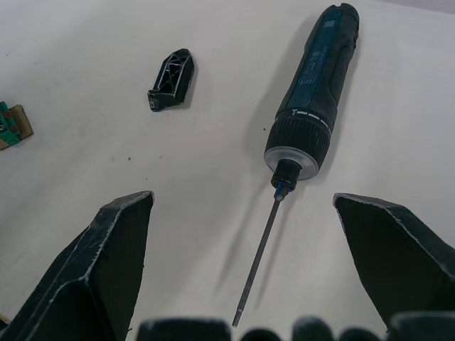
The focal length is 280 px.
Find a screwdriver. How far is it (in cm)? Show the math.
Pixel: (302, 128)
Endpoints: (264, 156), (316, 174)
Apparent size = sqrt((316 - 264)**2 + (174 - 156)**2) = 55 px
Actual size ~ 3.3 cm
Distance from the camera = focal length * actual size / apparent size = 280 * 3.3 / 55 = 16.8 cm
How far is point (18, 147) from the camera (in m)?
0.22
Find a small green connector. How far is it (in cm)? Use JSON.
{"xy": [11, 134], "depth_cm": 21.6}
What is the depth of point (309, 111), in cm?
17.4
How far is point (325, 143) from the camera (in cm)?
17.1
